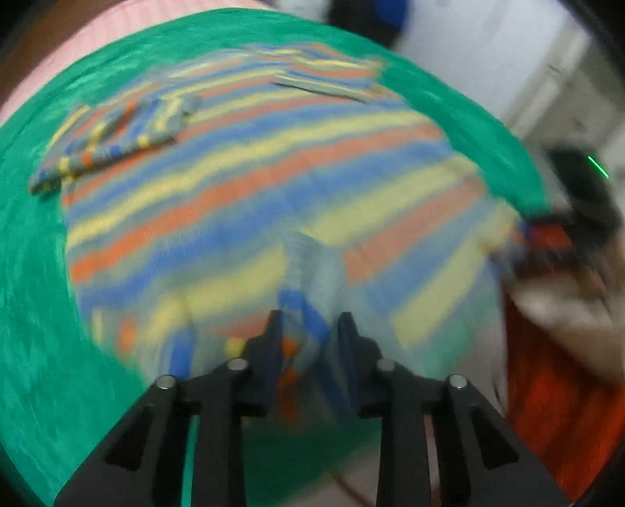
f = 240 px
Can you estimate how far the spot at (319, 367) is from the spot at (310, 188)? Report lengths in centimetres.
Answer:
9.9 cm
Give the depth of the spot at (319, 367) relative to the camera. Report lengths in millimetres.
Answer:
100 mm
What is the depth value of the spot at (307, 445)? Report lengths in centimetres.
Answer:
8.6 cm
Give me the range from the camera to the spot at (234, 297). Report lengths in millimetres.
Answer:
108 mm
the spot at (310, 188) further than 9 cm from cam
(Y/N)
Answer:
Y
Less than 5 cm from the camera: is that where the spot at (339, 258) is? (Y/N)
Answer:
N
